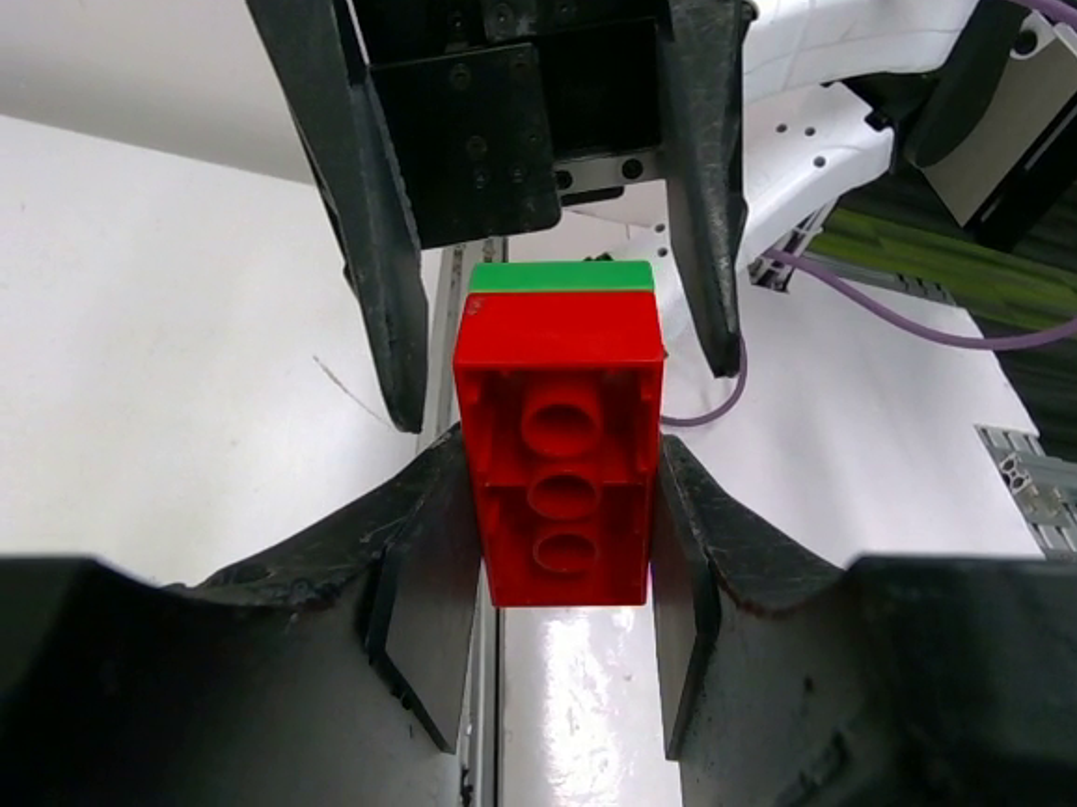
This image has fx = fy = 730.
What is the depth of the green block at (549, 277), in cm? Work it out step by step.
Physical size ≈ 3.1 cm
Edges: (472, 278), (651, 276)
Size in the image = √((651 − 472)² + (278 − 276)²) = 179 px
Distance from the camera = focal length × physical size ÷ size in the image = 730 × 3.1 ÷ 179 = 12.6 cm
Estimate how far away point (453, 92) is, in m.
0.17
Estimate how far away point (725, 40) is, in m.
0.15
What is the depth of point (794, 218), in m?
0.47
